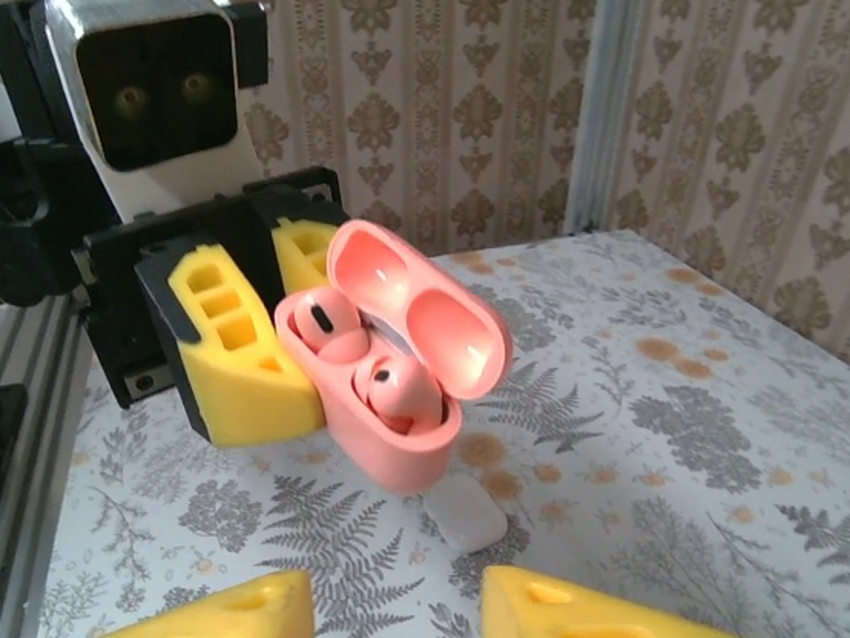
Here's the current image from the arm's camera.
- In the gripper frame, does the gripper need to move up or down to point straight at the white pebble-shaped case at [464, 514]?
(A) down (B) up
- A
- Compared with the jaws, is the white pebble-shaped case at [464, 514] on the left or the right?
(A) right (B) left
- A
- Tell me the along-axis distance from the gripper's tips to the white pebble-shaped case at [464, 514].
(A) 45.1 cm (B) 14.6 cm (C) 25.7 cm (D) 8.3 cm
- C
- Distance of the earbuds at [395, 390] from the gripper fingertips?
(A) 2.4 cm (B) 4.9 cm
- B
